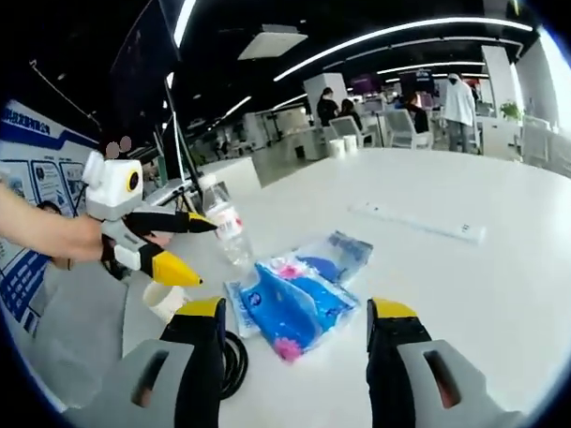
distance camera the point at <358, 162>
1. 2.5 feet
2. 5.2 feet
1
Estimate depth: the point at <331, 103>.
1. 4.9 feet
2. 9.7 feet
2
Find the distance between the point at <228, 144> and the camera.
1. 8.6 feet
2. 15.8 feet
2
